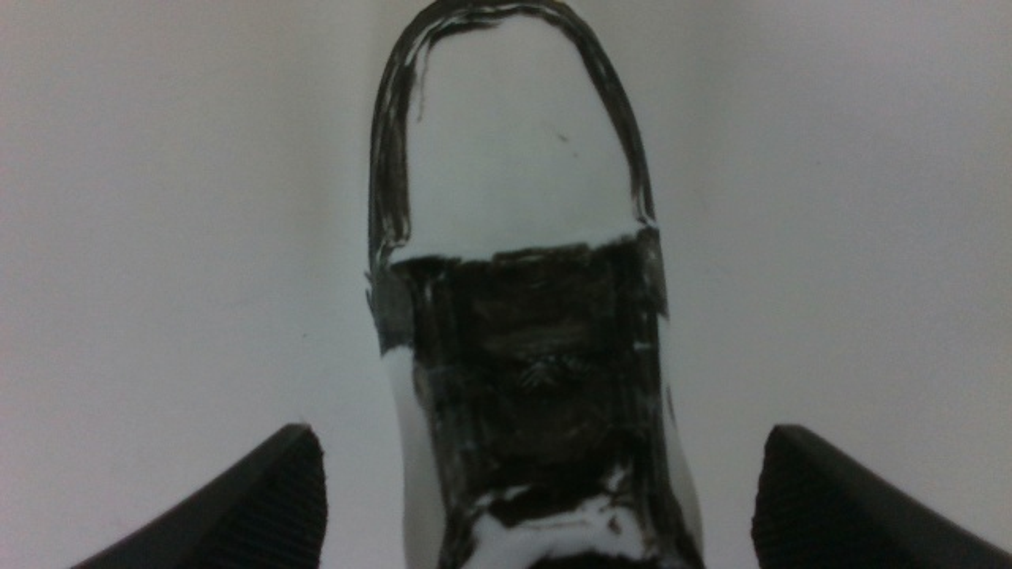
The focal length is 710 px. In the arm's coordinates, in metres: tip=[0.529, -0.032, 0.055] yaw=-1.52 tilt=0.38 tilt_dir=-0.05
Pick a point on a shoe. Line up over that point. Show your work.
Shoe: pixel (530, 301)
Going straight down, the gripper lands at: (546, 473)
Gap right in the image ≈ -0.005 m
Gap up in the image ≈ 0.029 m
Image right, in the arm's axes = (cos(yaw), sin(yaw)) = (cos(-1.52), sin(-1.52)) = (0.051, -0.999)
Image up, in the arm's axes = (-sin(yaw), cos(yaw)) = (0.999, 0.051)
Move = gap right × image right + gap up × image up = -0.005 × (0.051, -0.999) + 0.029 × (0.999, 0.051) = (0.029, 0.006) m
Target = tip + move = (0.529, -0.032) + (0.029, 0.006) = (0.558, -0.026) m
Distance to move = √(0.029² + 0.006²) = 0.030 m
Lined up to begin with (within 0.02 m)? 0.030 ≥ 0.02, so no
